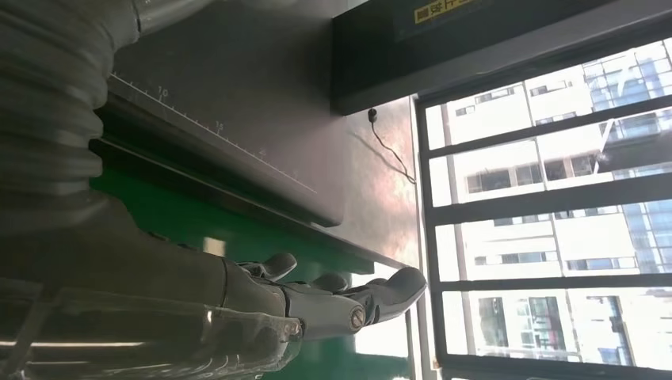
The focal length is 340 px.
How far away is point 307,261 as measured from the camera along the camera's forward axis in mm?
446

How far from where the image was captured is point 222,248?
0.33 metres

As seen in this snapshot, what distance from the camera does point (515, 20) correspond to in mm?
314
